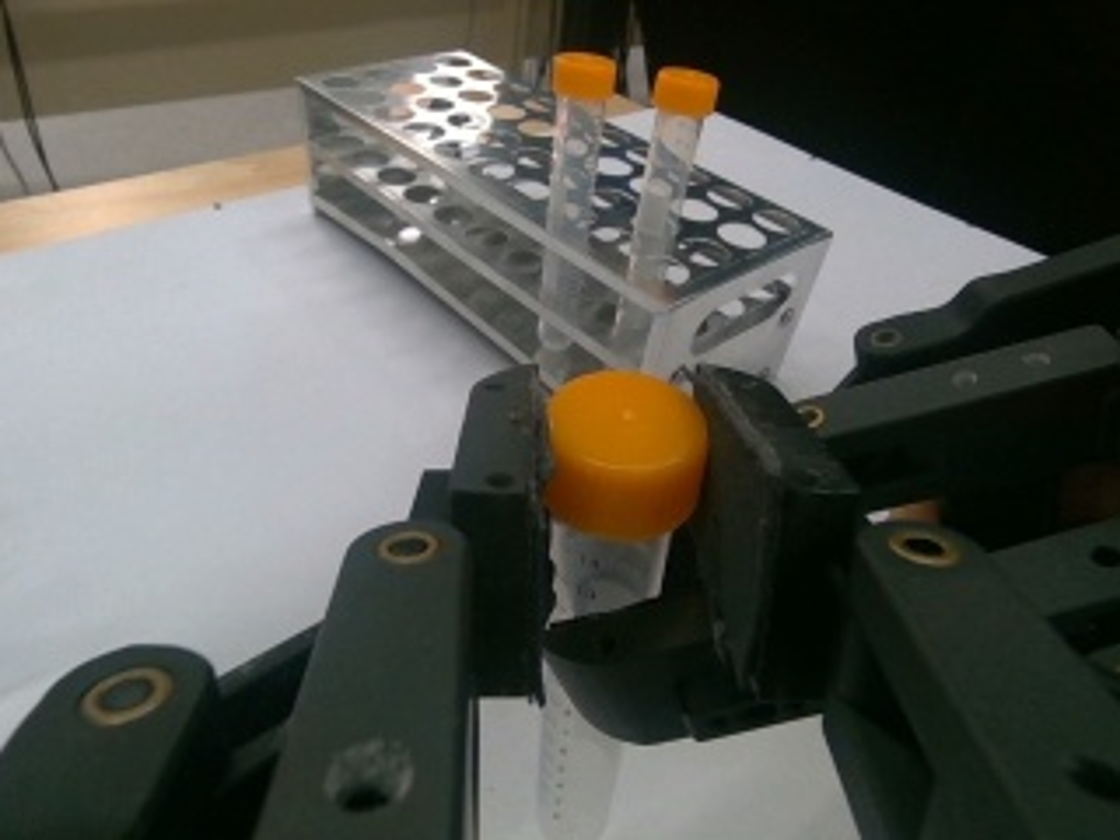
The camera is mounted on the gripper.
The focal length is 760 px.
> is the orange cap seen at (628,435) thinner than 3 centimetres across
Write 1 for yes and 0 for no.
1
